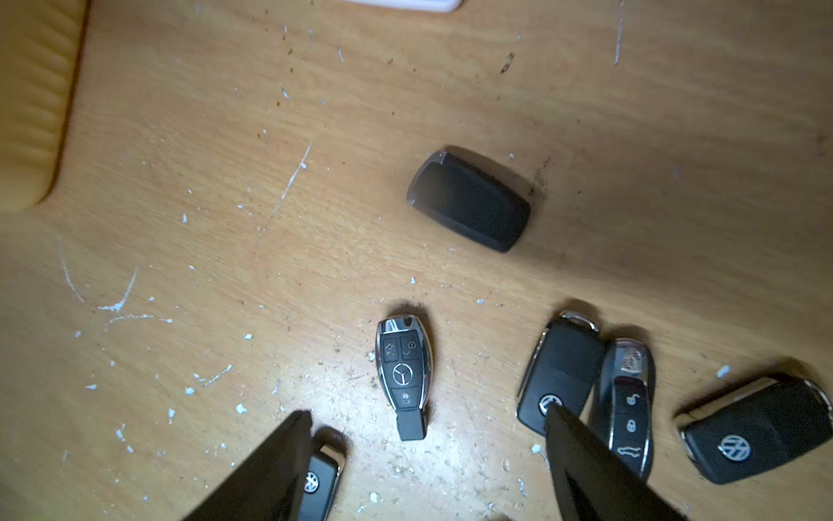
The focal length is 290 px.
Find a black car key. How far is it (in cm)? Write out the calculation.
Pixel: (565, 364)
Endpoints: (535, 431), (586, 318)
Size in pixels = sqrt((586 - 535)^2 + (431 - 318)^2) = 124 px
Physical size: about 6.7 cm
Depth = focal length * physical size / size in pixels = 290 * 6.7 / 124 = 15.7 cm
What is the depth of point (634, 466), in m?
0.154
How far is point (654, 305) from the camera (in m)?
0.171
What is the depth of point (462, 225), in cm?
17.8
